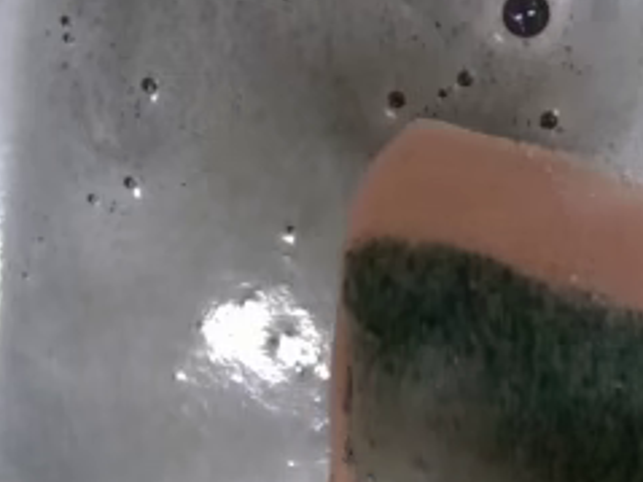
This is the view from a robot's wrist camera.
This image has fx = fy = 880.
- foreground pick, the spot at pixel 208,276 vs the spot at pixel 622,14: The spot at pixel 622,14
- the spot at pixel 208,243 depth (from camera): 19.4 cm
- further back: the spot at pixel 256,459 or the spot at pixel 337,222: The spot at pixel 256,459
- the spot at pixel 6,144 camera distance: 19.2 cm
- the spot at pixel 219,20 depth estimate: 17.4 cm
